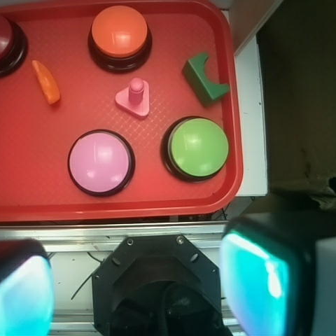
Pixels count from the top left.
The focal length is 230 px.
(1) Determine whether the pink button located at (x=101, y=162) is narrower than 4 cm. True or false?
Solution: False
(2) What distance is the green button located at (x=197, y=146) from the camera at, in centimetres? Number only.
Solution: 27.4
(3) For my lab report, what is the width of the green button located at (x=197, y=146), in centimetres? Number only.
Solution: 7.6
